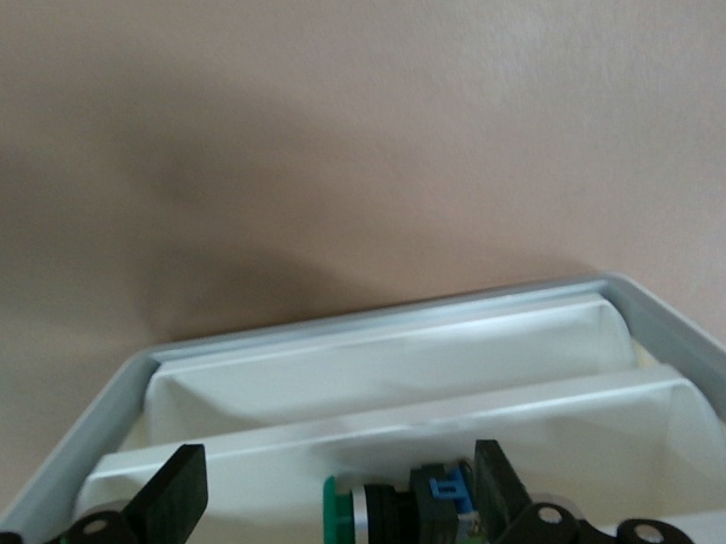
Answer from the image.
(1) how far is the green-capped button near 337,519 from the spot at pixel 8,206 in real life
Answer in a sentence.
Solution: A string stretched from the spot at pixel 8,206 to the green-capped button near 337,519 would measure 9 in.
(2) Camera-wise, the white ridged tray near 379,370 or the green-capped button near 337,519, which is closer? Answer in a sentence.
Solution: Depth-wise, of the white ridged tray near 379,370 and the green-capped button near 337,519, the nearer is the green-capped button.
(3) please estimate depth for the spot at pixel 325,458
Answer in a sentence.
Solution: Seen from the camera, the spot at pixel 325,458 lies at a depth of 7 in.
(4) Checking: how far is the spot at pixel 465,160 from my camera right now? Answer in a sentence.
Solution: The estimated depth of the spot at pixel 465,160 from the camera is 9 in.
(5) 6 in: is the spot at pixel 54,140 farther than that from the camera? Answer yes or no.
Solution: Yes
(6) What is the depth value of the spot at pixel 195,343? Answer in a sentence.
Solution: Along the camera's viewing axis, the spot at pixel 195,343 is 10 in out.
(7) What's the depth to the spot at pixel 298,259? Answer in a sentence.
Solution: The spot at pixel 298,259 has a depth from the camera of 10 in.
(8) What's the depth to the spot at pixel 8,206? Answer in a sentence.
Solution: The camera's distance to the spot at pixel 8,206 comes out to 9 in.
